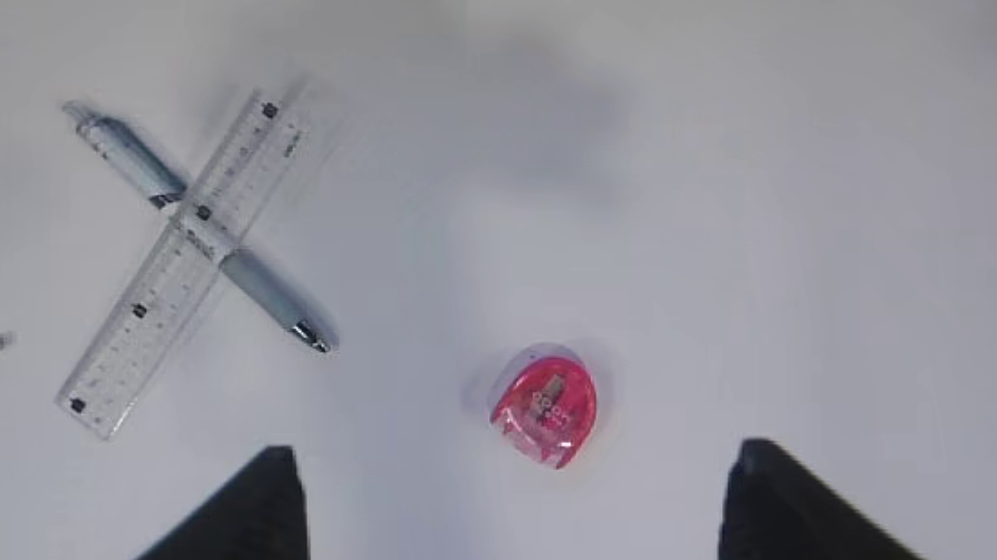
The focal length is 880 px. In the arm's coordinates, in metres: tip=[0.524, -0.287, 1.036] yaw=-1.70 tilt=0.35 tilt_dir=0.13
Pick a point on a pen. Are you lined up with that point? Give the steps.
Pen: at (109, 136)
Spot straight below the gripper: (550, 292)
Error right in the picture: about -0.183 m
Error up in the picture: about 0.064 m
Picture right, in the arm's axes = (cos(yaw), sin(yaw)) = (cos(-1.70), sin(-1.70)) = (-0.129, -0.992)
Picture up, in the arm's axes = (-sin(yaw), cos(yaw)) = (0.992, -0.129)
Move = error right * picture right + error up * picture up = -0.183 * (-0.129, -0.992) + 0.064 * (0.992, -0.129) = (0.087, 0.173) m
Goal = tip + move = (0.524, -0.287) + (0.087, 0.173) = (0.611, -0.114) m
Length of the move = sqrt(0.087^2 + 0.173^2) = 0.194 m
Lined up (within 0.02 m)? 0.194 >= 0.02, so no
